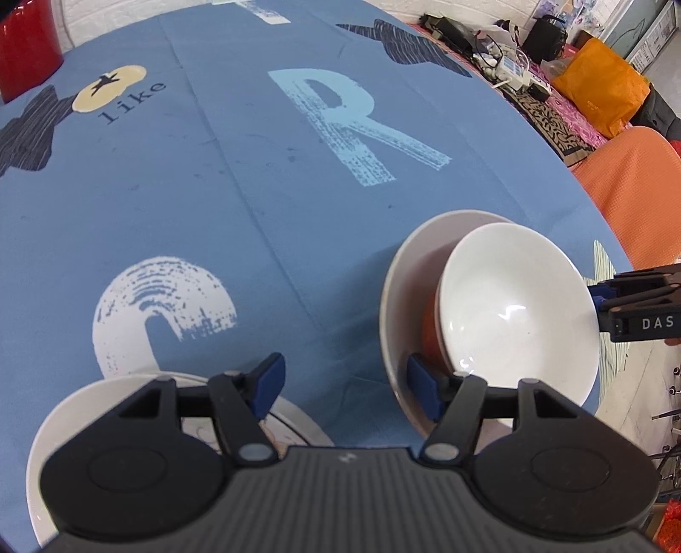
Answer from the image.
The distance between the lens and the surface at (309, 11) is forty-two centimetres.
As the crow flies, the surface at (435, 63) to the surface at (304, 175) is thirty-six centimetres.
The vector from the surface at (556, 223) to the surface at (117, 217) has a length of forty-three centimetres.
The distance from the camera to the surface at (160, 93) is twenty-five centimetres.
